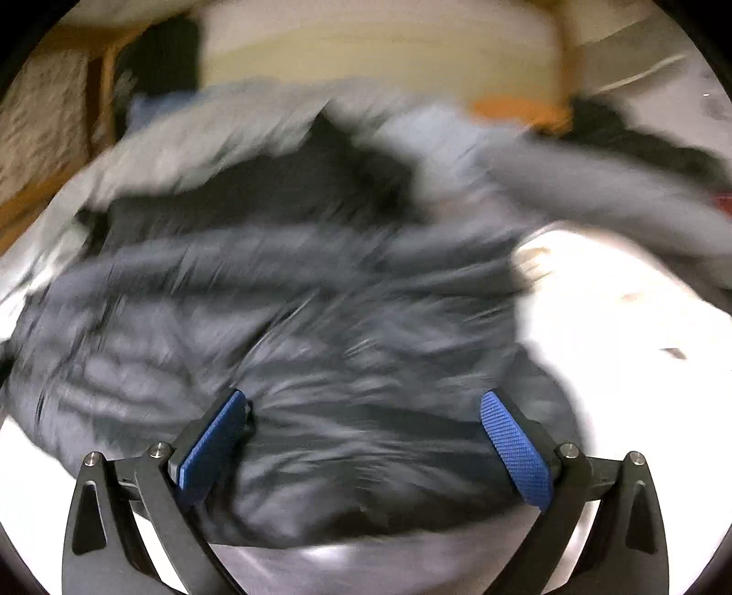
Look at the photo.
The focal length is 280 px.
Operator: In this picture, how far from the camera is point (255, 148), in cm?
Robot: 52.6 cm.
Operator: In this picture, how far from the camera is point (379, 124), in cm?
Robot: 58.6 cm.
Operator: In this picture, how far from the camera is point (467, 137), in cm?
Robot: 45.1 cm.
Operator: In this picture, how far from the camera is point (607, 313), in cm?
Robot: 16.0 cm.
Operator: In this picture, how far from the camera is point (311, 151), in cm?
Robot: 40.4 cm.
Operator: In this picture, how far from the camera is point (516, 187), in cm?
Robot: 16.6 cm.
